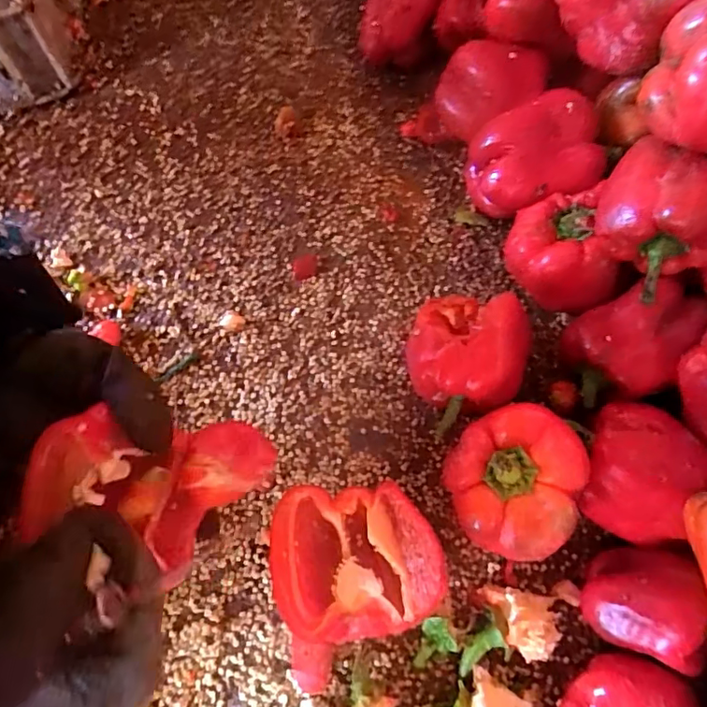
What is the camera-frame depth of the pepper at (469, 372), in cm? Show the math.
Edge pixels: (442, 296), (442, 435)
True size parallel to the image plane ≈ 10.9 cm
Size in the image = 435 − 296 = 139 px
Focal length ≈ 530 px
Distance = focal length × true size ÷ size in the image = 530 × 10.9 ÷ 139 = 41.6 cm
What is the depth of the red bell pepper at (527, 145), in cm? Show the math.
Edge pixels: (464, 178), (598, 128)
True size parallel to the image plane ≈ 13.2 cm
Size in the image = √((598 − 464)² + (178 − 128)²) = 143 px
Distance = focal length × true size ÷ size in the image = 530 × 13.2 ÷ 143 = 48.9 cm
